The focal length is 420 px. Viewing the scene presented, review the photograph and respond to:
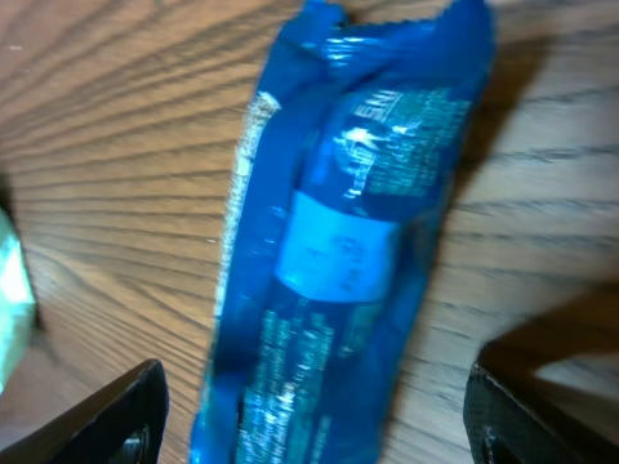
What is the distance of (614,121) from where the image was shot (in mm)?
70

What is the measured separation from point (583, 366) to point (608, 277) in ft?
0.064

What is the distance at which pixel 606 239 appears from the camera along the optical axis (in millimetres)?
75

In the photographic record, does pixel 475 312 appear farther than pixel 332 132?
Yes

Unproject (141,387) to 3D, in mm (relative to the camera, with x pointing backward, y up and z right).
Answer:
(-82, -30, -33)

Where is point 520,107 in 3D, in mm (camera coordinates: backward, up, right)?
(-78, 23, 40)

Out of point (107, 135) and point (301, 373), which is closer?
point (301, 373)

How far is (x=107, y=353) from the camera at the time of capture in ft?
0.694

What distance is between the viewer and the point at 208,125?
0.127 m

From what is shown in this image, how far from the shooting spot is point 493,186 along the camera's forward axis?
0.084 meters

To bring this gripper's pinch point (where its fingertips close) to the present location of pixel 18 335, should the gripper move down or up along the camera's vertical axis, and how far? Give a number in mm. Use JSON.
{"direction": "down", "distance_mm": 26}

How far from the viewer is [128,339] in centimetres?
19.4

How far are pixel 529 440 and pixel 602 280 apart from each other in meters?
0.032

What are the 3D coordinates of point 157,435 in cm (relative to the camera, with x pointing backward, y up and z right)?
(-9.1, -4.4, -3.3)

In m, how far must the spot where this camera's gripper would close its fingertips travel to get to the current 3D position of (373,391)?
0.014

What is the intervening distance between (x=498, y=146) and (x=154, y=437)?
0.092m

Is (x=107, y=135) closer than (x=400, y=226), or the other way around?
(x=400, y=226)

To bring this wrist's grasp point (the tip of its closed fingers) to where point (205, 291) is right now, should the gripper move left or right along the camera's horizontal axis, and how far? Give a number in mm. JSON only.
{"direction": "left", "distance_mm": 38}

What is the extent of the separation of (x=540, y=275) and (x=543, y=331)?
0.041 ft

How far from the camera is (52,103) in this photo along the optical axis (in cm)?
17.9

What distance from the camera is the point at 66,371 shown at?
252mm

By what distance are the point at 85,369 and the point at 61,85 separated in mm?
152

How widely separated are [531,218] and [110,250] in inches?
6.50

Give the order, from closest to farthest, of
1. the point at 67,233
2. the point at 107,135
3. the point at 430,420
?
the point at 430,420
the point at 107,135
the point at 67,233

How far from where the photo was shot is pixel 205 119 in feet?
0.416

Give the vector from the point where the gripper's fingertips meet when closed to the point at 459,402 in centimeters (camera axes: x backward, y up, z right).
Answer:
(-0.6, -0.7, 3.6)

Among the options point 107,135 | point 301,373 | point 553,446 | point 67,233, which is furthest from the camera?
point 67,233
